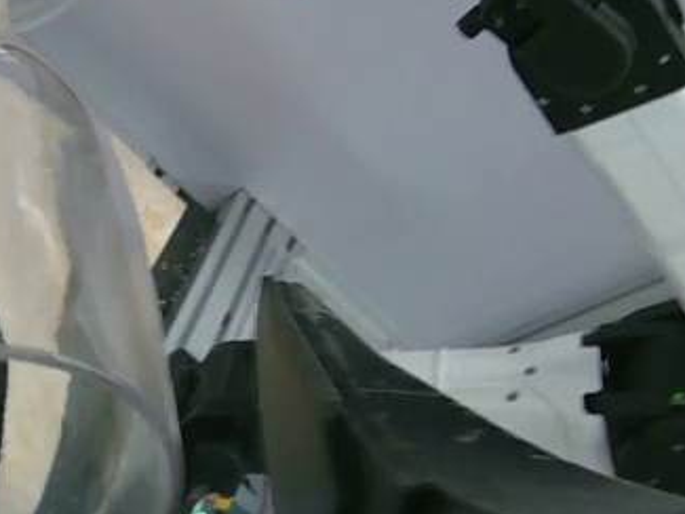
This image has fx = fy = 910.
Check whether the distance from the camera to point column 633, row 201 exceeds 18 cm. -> Yes.
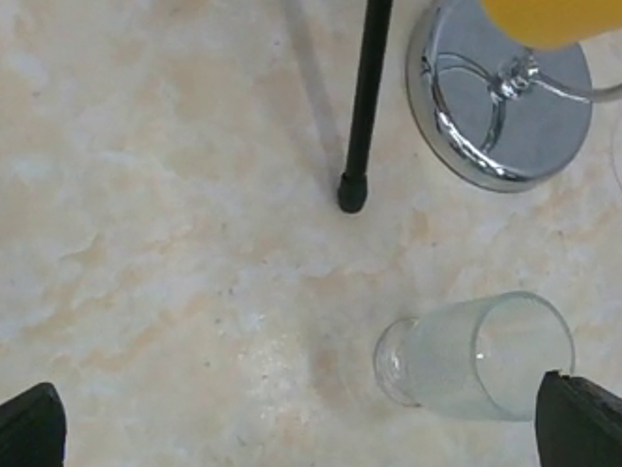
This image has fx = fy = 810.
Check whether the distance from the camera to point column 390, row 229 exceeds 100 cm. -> No.
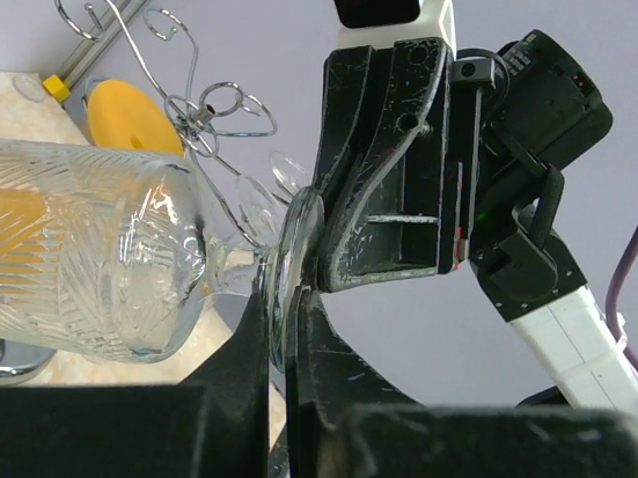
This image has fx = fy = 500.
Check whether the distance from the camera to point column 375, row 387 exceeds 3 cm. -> Yes.
